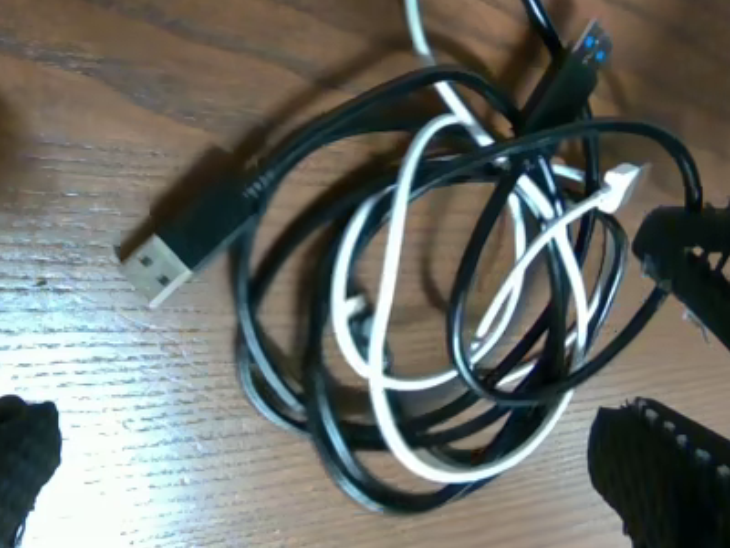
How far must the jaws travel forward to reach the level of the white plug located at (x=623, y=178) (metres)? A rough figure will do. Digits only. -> 0.12
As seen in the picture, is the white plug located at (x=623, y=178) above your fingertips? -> Yes
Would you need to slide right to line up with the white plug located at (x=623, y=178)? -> Yes
